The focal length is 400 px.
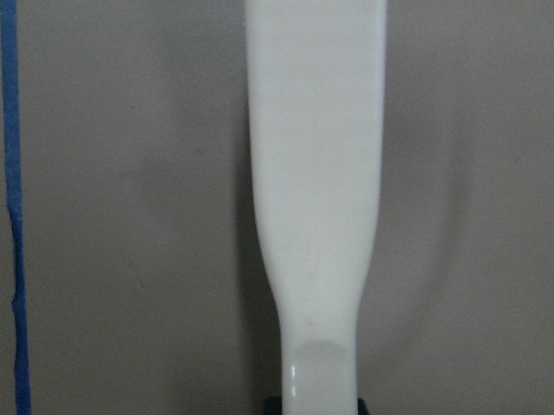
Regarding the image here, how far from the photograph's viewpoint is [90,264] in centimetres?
25.6

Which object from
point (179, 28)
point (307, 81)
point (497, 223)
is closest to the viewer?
point (307, 81)

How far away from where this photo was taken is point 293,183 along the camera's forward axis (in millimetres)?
123

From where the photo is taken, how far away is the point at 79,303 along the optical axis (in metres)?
0.260

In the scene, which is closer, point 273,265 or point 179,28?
point 273,265

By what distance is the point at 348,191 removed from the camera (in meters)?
0.123

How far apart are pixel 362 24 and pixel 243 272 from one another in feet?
0.579

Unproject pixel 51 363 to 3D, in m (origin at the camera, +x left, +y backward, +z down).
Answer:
(0.151, -0.265, 0.105)

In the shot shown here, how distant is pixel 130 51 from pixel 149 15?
0.024 meters

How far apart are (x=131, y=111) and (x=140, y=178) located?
4.1 cm

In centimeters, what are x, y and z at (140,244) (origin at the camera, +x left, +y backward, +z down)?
(8.7, -25.4, 2.4)

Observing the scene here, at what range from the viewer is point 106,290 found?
0.259 meters

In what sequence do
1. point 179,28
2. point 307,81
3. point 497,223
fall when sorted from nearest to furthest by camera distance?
point 307,81
point 179,28
point 497,223

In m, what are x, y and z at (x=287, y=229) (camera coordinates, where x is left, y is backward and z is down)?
(-0.003, -0.124, 0.007)

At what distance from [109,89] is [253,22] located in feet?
0.507

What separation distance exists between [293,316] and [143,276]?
6.27 inches

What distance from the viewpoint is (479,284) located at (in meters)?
0.262

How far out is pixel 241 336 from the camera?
26.4 centimetres

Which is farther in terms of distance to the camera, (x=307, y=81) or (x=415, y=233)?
(x=415, y=233)

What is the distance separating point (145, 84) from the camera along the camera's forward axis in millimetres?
240

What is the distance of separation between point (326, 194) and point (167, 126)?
0.503 feet

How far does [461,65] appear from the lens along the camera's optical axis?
9.51 inches

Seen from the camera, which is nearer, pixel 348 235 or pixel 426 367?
pixel 348 235
